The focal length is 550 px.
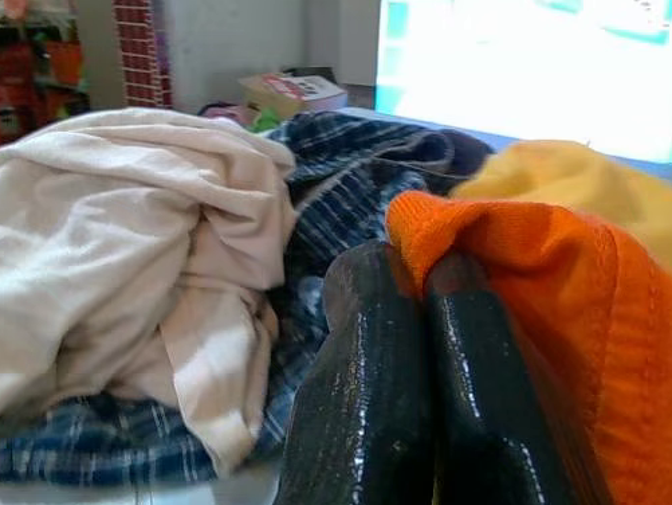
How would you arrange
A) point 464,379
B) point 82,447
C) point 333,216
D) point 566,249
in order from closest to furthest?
point 464,379 < point 566,249 < point 82,447 < point 333,216

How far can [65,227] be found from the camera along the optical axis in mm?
228

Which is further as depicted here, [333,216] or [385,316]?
[333,216]

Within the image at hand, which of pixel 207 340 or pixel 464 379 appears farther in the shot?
pixel 207 340

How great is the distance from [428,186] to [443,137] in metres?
0.061

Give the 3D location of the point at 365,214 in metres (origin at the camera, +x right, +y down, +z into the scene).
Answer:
(0.015, -0.020, 0.278)

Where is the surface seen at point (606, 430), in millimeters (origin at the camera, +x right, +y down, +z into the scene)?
(39, 26, 76)

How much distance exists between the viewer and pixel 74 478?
8.18 inches

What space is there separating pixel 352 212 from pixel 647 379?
0.212 meters

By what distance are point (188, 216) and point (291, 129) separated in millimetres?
143

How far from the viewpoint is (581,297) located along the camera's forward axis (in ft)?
0.264

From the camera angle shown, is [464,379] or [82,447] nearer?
[464,379]

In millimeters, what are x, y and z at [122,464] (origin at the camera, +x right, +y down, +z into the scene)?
(-81, 81, 211)

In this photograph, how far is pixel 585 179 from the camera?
0.238m

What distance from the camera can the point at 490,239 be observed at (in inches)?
3.40

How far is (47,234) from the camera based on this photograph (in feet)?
0.776

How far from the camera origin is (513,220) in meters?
0.085

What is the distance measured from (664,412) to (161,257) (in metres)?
0.216

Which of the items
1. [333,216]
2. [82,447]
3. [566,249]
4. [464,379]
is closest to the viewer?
[464,379]

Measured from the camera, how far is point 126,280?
0.239m

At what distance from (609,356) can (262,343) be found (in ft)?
0.604

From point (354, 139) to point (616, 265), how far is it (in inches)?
11.87

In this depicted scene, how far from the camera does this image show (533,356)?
64 millimetres
